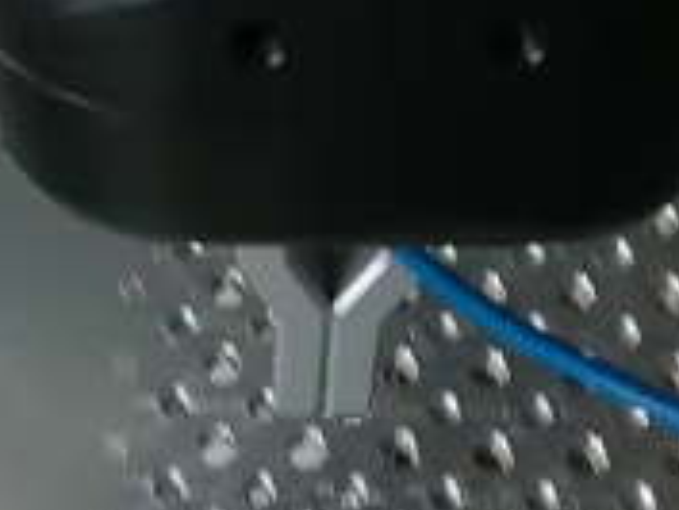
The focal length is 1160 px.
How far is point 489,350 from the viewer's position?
26.9 cm

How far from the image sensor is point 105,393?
26.3cm

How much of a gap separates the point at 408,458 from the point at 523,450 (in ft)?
0.082

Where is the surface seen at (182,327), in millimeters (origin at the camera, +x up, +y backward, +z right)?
(-17, -271, -37)

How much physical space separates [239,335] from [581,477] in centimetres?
8.2

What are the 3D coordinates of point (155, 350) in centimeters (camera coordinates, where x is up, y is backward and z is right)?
(-2.2, -26.8, -4.3)

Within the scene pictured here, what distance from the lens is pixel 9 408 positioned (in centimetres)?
26.1

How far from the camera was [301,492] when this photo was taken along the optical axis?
25.3 cm

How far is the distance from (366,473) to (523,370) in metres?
0.043

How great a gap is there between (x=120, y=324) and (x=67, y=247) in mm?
25

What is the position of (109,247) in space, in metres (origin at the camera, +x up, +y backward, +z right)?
(0.002, -0.281, -0.056)

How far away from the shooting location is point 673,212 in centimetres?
28.6

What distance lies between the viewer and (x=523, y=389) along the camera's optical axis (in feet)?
0.869

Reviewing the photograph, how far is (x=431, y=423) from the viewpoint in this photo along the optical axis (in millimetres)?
261

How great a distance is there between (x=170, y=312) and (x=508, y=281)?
8.0cm

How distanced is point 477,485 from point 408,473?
1.5 cm

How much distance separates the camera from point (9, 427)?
0.259m

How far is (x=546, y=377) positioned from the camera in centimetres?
26.6
